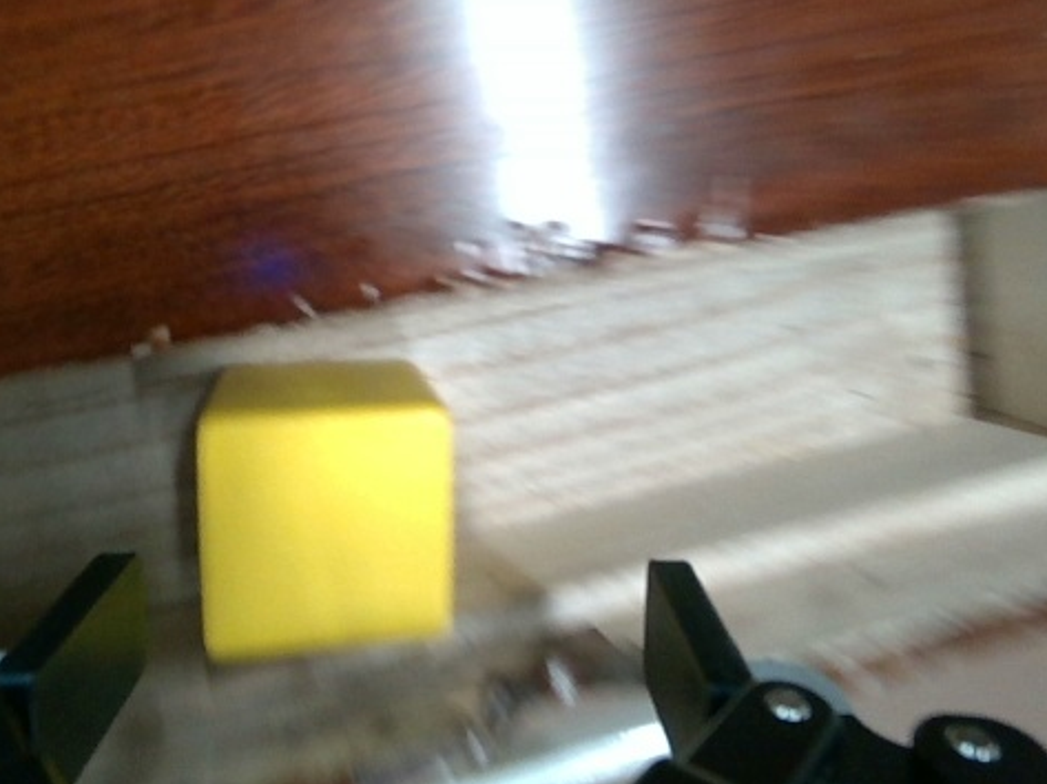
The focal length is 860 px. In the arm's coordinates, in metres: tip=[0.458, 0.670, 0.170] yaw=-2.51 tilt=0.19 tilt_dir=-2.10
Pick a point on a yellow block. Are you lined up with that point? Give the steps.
Yellow block: at (324, 455)
Where the gripper would land: (399, 567)
Error right in the image ≈ -0.014 m
Error up in the image ≈ 0.024 m
Image right, in the arm's axes = (cos(yaw), sin(yaw)) = (cos(-2.51), sin(-2.51)) = (-0.807, -0.590)
Image up, in the arm's axes = (-sin(yaw), cos(yaw)) = (0.590, -0.807)
Move = error right × image right + error up × image up = -0.014 × (-0.807, -0.590) + 0.024 × (0.590, -0.807) = (0.025, -0.011) m
Target = tip + move = (0.458, 0.670) + (0.025, -0.011) = (0.483, 0.659) m
Distance to move = √(0.025² + (-0.011)²) = 0.027 m
Lined up (within 0.02 m)? 0.027 ≥ 0.02, so no
